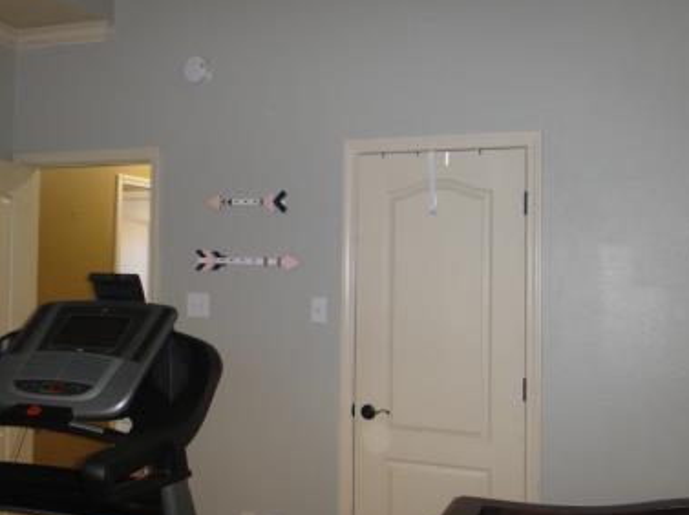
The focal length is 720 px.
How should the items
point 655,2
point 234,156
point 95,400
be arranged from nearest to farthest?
1. point 95,400
2. point 655,2
3. point 234,156

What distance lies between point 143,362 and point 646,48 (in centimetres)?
222

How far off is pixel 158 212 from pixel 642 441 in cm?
232

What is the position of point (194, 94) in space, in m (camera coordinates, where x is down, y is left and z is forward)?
(-0.79, 0.73, 3.43)

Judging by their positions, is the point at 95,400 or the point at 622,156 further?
the point at 622,156

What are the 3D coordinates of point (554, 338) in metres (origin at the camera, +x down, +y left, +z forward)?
(0.32, -0.83, 2.94)

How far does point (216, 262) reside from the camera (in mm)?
3371

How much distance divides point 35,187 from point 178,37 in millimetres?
1118

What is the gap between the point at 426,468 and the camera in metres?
3.08

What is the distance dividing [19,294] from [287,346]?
4.84 ft

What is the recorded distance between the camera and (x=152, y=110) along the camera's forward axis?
3501 millimetres

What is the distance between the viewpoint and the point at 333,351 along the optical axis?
3.20 m

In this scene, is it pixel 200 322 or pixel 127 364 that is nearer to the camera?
pixel 127 364

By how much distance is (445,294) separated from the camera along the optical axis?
10.1 feet

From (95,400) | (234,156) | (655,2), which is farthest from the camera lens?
(234,156)

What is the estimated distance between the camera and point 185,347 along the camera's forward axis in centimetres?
206

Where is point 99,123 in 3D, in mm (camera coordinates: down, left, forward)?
(-688, 1255, 3604)

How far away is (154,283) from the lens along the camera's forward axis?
344cm

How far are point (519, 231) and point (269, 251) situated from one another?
1098 millimetres

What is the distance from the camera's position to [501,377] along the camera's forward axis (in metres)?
3.00

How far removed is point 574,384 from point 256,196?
1.57 meters

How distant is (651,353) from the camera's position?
285 centimetres
